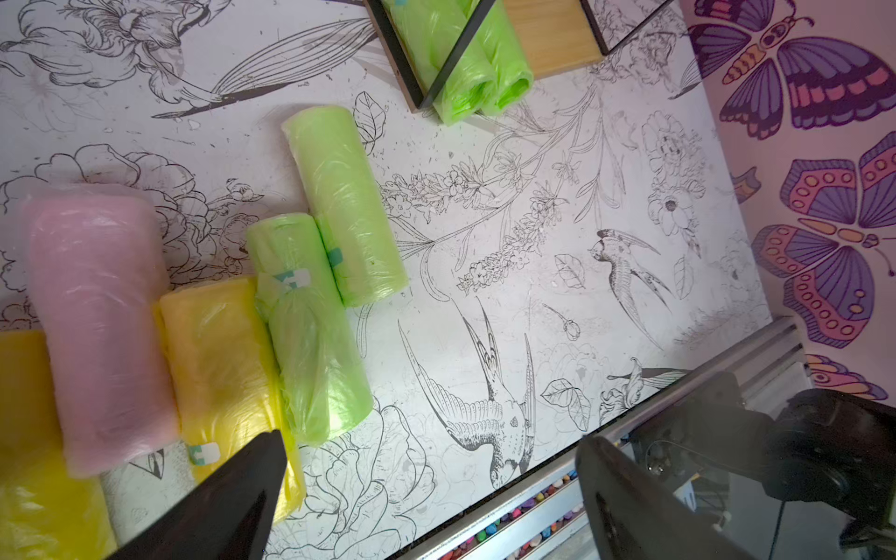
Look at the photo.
Input: What side-to-side motion aligns the claw with the yellow roll at (219, 351)? A rough figure will do.
Output: 12 centimetres left.
Input: What side-to-side motion aligns the claw with the pink roll at (98, 276)? A rough figure will do.
Output: 17 centimetres left.
Input: Which way and how far, on each of its three axes, should the hand travel to reach the lime green roll at (427, 22)? A rough figure will do.
Output: 0 centimetres left; 14 centimetres up; 25 centimetres forward.
Input: How far does the arm still need to advance before the fingertips are even with the yellow roll at (219, 351)? A rough figure will do.
Output: 8 centimetres.
